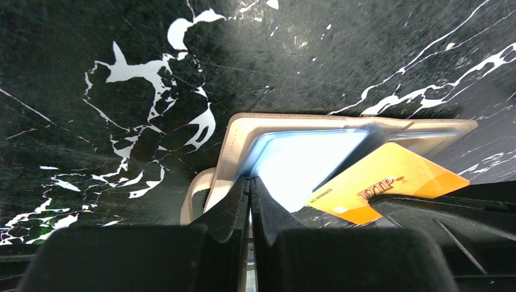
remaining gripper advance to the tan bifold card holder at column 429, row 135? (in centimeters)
Approximately 2.5 cm.
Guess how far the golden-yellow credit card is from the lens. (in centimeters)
Approximately 14.5 cm.
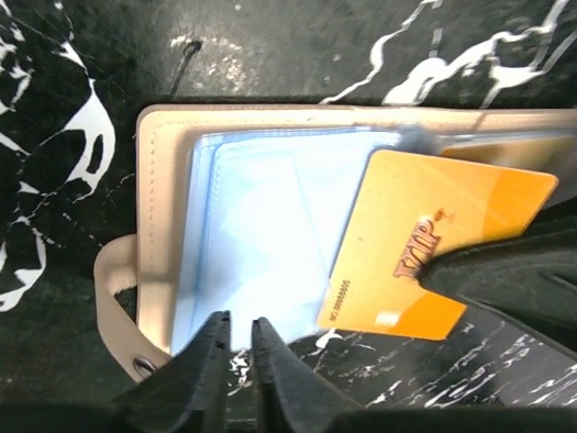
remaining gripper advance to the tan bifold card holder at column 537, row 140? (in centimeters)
Approximately 5.1 cm.
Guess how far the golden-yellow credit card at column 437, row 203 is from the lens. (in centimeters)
Approximately 14.9 cm.
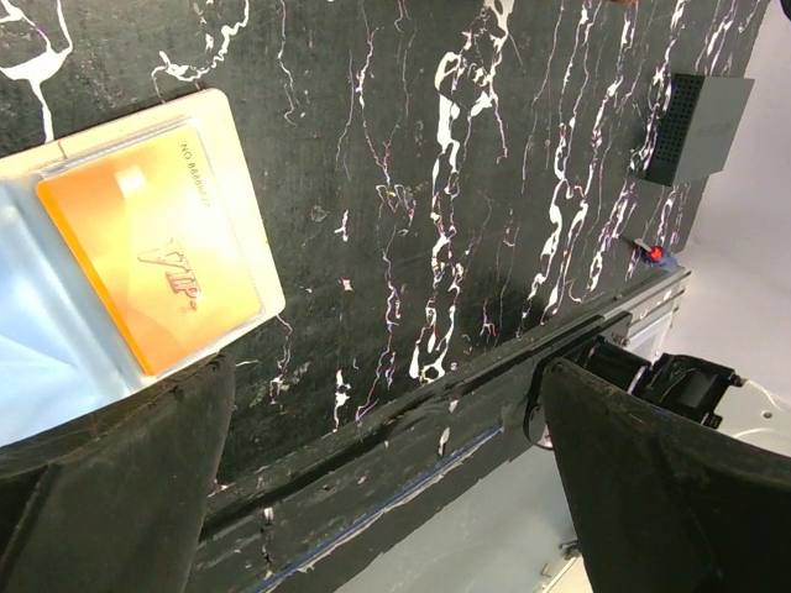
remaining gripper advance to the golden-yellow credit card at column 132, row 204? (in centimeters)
Approximately 6.1 cm.
